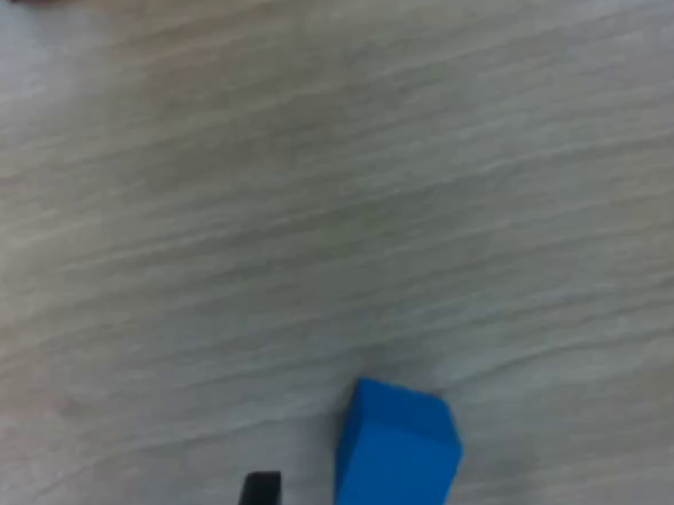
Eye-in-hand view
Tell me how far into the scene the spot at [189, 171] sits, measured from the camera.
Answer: Approximately 17.9 cm.
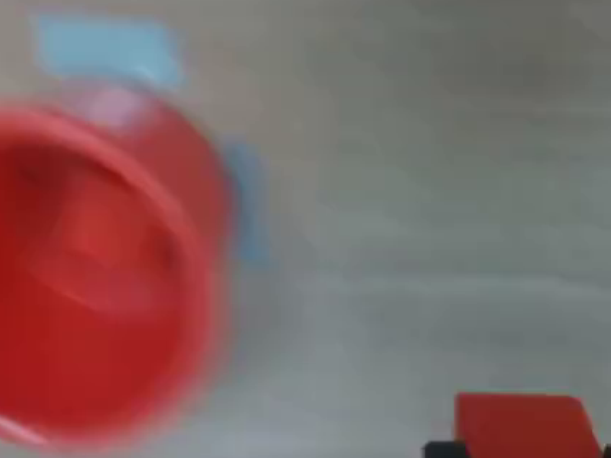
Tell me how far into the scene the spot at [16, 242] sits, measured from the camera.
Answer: Approximately 29.8 cm.
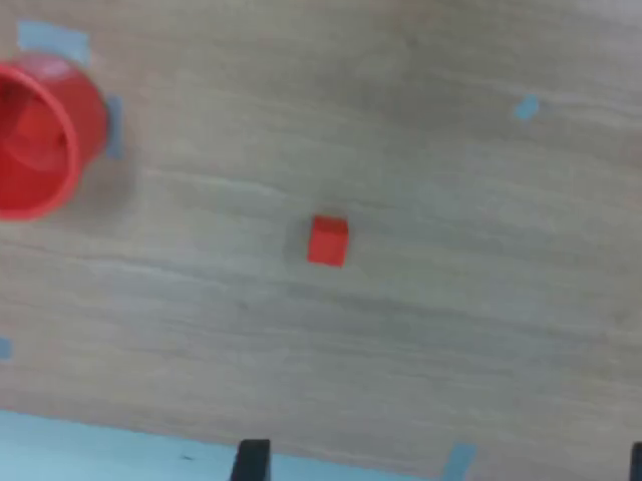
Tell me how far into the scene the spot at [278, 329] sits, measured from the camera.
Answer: Approximately 48.1 cm.
